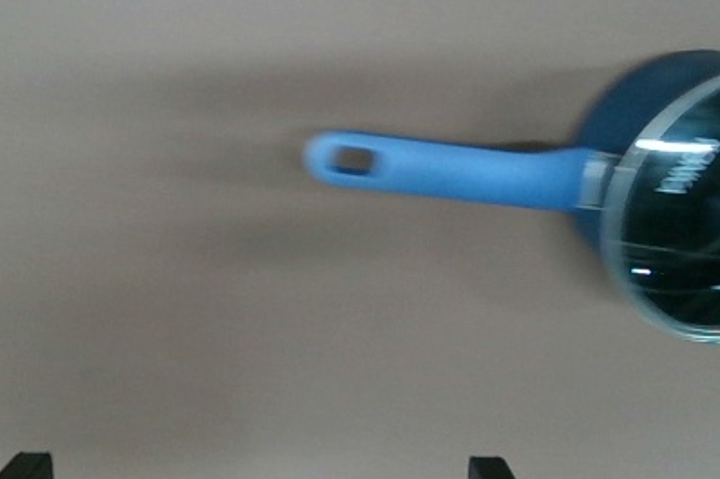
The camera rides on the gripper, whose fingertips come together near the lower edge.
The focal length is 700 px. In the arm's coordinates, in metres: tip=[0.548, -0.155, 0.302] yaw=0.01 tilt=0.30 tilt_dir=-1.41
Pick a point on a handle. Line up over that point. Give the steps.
Handle: at (368, 161)
Going straight down, the gripper lands at: (267, 121)
Error right in the image ≈ 0.054 m
Error up in the image ≈ -0.002 m
Image right, in the arm's axes = (cos(yaw), sin(yaw)) = (cos(0.01), sin(0.01)) = (1.000, 0.010)
Image up, in the arm's axes = (-sin(yaw), cos(yaw)) = (-0.010, 1.000)
Move = error right * image right + error up * image up = 0.054 * (1.000, 0.010) + (-0.002) * (-0.010, 1.000) = (0.054, -0.001) m
New position = tip + move = (0.548, -0.155) + (0.054, -0.001) = (0.602, -0.156) m
Distance to move = sqrt(0.054^2 + (-0.001)^2) = 0.054 m
Lined up before the move (within 0.02 m)? 0.054 >= 0.02, so no
